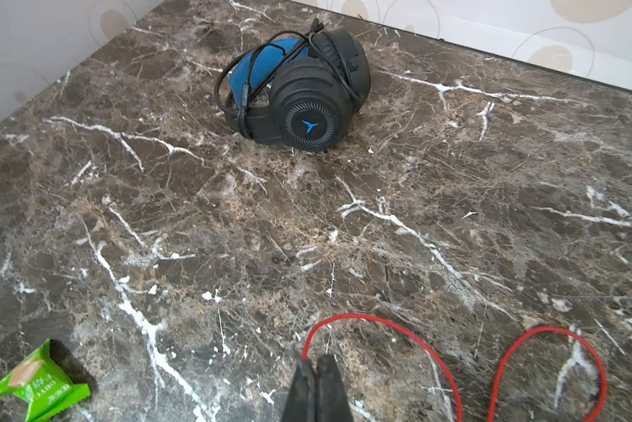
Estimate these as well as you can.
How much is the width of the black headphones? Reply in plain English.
roughly 17.9 cm
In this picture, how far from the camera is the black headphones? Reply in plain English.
The black headphones sits about 30.8 cm away.
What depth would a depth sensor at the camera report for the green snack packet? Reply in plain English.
25.6 cm, roughly.
